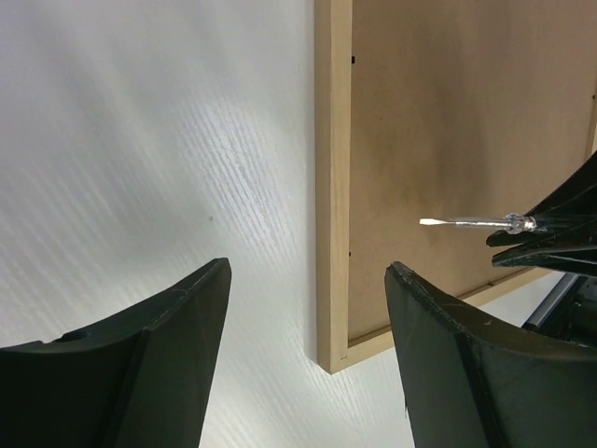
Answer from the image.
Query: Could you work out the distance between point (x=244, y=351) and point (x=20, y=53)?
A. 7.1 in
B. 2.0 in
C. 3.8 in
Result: A
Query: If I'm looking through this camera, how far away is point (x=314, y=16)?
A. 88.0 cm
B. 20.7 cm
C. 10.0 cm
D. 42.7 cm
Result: B
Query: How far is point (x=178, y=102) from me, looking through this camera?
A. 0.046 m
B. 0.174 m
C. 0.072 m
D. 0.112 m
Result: B
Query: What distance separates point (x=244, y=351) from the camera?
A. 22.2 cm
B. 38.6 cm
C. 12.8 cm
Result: A
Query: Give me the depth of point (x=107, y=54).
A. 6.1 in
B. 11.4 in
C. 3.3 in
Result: A
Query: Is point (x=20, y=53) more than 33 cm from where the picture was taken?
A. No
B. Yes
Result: A
